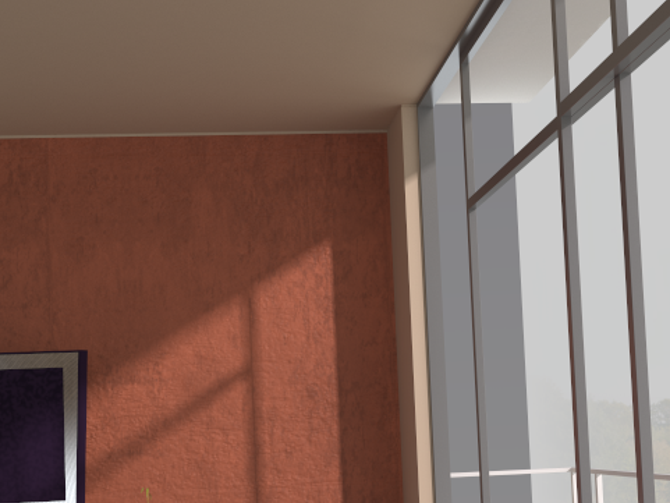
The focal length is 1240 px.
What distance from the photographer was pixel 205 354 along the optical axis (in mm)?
7289

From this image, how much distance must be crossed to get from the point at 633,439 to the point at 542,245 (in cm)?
428

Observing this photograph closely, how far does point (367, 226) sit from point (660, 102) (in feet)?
57.9

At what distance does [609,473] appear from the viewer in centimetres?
616

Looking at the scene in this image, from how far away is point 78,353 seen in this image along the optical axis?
22.5 feet

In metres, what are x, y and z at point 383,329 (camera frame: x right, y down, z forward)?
(0.29, 0.47, 7.42)

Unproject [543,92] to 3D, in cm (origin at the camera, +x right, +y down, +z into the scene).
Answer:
(422, -319, 2526)

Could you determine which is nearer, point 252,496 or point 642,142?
point 252,496

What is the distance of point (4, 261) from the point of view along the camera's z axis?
7.26 metres

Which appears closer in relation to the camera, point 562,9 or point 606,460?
point 562,9

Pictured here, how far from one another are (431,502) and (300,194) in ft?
6.65

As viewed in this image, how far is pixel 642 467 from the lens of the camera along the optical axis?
360 cm

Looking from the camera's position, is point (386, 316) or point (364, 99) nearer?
point (364, 99)

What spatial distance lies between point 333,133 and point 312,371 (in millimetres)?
1450

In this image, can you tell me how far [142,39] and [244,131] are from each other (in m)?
1.80

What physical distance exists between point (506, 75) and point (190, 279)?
2206 mm

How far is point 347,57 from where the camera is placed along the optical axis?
614cm

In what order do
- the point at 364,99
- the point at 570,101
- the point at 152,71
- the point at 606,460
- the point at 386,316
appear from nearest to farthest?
the point at 570,101
the point at 152,71
the point at 364,99
the point at 386,316
the point at 606,460

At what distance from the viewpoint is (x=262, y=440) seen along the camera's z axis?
725 centimetres

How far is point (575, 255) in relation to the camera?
419 centimetres

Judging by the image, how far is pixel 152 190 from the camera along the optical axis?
24.3 feet

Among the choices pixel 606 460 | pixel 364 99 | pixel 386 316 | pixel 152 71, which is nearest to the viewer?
pixel 152 71

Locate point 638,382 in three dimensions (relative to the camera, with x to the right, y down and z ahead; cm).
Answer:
(90, 39, 364)
